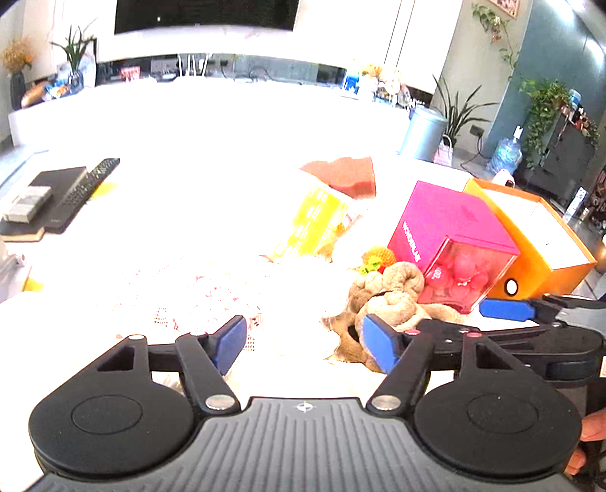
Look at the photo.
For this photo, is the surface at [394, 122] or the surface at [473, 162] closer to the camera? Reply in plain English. Between the surface at [473, 162] and the surface at [394, 122], the nearer to the camera turns out to be the surface at [394, 122].
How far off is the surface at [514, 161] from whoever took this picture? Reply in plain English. The camera is separated from the surface at [514, 161] by 1.94 m.
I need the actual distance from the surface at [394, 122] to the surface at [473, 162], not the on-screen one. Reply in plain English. Taking depth into account, the surface at [394, 122] and the surface at [473, 162] are 1.08 m apart.
